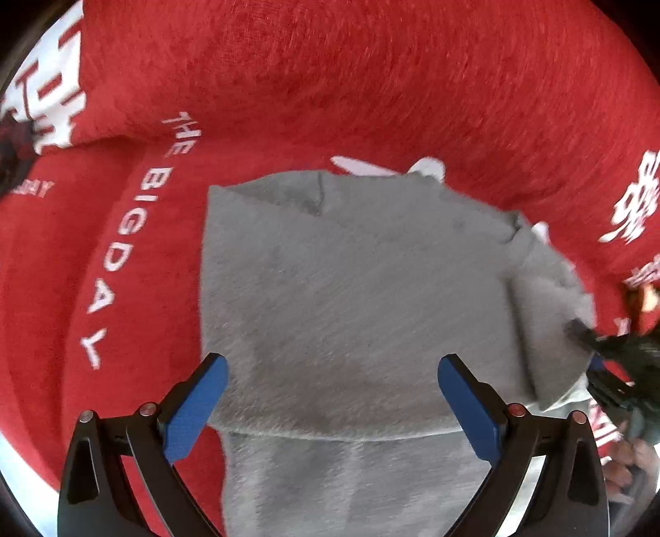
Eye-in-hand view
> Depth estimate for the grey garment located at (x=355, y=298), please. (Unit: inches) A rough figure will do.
6
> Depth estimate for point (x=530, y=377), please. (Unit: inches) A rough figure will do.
7
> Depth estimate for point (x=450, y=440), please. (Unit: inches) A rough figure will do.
6
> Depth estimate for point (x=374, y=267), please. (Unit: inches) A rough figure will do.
7
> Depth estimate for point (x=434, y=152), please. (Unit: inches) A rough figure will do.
8
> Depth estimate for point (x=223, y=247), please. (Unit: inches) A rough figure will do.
6
